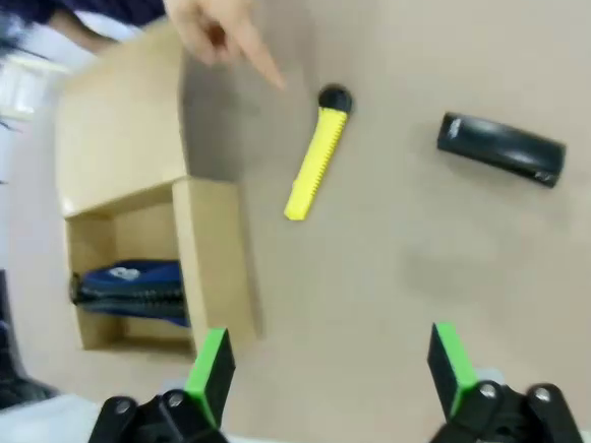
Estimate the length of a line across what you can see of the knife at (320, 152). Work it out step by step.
Real size ≈ 14.4 cm
Edges: (300, 221), (340, 85)
Size in pixels = sqrt((340 - 300)^2 + (221 - 85)^2) = 142 px
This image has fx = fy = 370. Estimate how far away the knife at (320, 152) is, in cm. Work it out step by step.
Distance from the camera = focal length * real size / size in pixels = 370 * 14.4 / 142 = 37.5 cm
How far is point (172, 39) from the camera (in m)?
0.35
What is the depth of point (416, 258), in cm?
34.3
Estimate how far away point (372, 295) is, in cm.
35.8
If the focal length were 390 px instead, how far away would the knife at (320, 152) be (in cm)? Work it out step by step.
Distance from the camera = focal length * real size / size in pixels = 390 * 14.4 / 142 = 39.5 cm
